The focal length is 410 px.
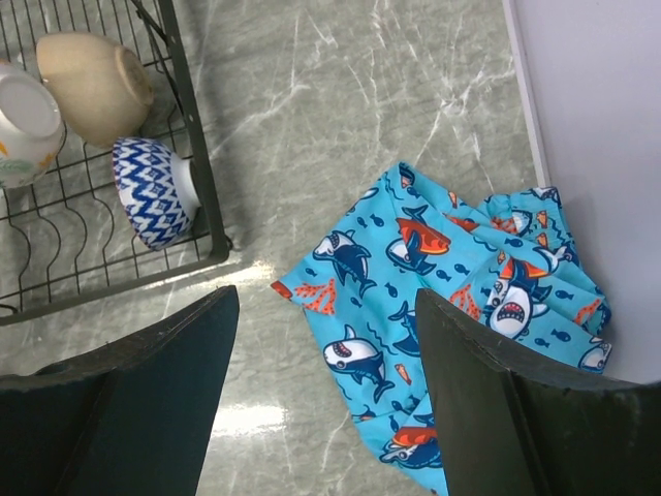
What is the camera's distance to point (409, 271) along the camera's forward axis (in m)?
0.435

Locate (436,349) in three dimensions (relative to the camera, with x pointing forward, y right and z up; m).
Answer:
(0.114, 0.028, -0.029)

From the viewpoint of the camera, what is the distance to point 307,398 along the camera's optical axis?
0.438 meters

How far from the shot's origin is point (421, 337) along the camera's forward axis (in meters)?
0.134

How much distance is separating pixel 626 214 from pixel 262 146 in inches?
14.72

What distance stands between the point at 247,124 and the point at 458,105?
0.803 feet

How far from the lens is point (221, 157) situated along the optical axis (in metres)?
0.477

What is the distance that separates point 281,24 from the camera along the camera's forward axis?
490mm

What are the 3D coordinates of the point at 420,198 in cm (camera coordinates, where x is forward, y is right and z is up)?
(40.8, 8.3, 4.7)

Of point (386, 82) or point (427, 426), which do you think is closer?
point (427, 426)

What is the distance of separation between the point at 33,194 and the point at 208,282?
0.236m

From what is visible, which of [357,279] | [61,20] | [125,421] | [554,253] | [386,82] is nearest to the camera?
[125,421]

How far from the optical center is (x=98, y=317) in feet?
1.534

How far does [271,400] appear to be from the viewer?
441 millimetres

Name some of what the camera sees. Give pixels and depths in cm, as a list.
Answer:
- table (246, 419): 44.1 cm

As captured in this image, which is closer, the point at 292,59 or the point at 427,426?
the point at 427,426

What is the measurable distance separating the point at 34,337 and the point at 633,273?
635 mm

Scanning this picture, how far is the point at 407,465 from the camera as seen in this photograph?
0.401 m
